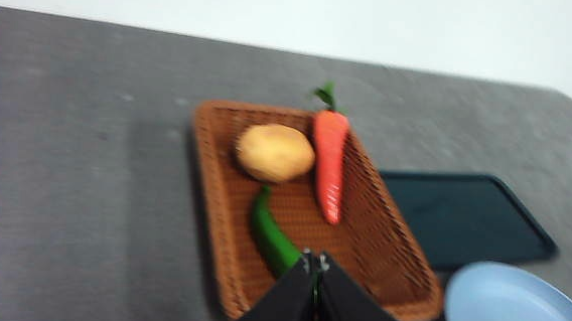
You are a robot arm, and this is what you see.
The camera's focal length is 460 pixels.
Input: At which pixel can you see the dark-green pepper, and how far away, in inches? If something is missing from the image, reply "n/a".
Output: 272,233, 16.6 inches
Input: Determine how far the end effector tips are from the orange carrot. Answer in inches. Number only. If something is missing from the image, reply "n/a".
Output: 15.0
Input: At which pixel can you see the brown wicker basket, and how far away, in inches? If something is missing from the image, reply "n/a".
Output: 221,225, 15.0 inches
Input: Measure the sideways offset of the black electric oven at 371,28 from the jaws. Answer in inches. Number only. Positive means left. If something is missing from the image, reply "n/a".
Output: n/a
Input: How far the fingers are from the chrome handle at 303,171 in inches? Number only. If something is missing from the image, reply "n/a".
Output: n/a
